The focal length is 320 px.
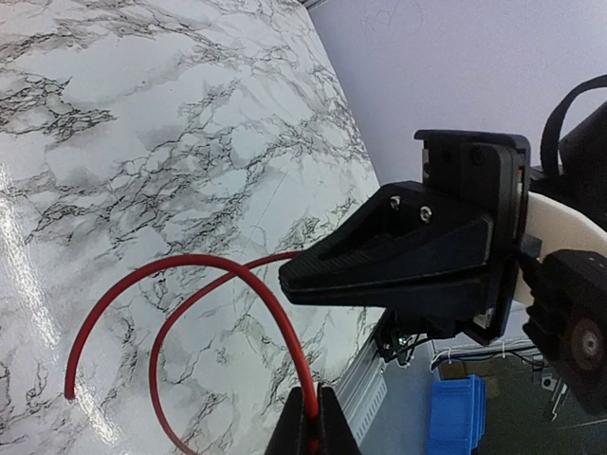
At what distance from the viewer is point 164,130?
27.7 centimetres

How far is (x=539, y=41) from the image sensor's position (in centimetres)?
48.0

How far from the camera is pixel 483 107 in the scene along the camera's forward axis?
1.951ft

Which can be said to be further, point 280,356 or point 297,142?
point 297,142

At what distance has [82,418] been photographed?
15.8cm

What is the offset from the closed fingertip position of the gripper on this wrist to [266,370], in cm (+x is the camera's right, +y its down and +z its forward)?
(-4.5, 9.0, 22.1)

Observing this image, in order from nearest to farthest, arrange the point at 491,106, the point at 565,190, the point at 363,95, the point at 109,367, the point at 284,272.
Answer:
the point at 284,272, the point at 565,190, the point at 109,367, the point at 491,106, the point at 363,95

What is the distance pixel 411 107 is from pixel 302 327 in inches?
21.88

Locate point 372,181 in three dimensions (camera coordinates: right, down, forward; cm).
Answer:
(13.7, -11.4, 68.4)

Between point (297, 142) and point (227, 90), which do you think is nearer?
point (227, 90)

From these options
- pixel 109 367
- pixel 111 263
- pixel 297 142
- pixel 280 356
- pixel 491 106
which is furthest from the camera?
pixel 491 106

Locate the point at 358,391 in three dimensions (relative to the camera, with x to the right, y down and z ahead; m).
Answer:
(0.075, 0.242, 0.449)

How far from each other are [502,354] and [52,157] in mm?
945

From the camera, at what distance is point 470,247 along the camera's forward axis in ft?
0.35

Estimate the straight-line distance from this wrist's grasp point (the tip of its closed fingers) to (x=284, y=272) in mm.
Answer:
47

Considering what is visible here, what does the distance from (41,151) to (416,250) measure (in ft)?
0.84

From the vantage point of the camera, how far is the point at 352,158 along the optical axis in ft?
2.04

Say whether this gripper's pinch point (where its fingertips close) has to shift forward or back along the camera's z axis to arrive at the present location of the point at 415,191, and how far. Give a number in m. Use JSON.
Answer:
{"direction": "forward", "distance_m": 0.047}

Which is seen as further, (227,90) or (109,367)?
(227,90)

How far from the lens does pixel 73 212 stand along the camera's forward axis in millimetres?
193

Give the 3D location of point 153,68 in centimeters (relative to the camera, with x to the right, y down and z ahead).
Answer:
(-16.1, -17.1, 27.4)

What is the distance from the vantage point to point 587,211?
12.8 centimetres

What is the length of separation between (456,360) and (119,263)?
0.83 meters

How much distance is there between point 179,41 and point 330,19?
0.53 meters

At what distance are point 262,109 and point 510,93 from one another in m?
0.54

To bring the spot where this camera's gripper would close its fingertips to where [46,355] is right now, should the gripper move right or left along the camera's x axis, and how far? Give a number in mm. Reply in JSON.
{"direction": "left", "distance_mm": 176}

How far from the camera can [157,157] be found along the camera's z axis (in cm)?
26.6
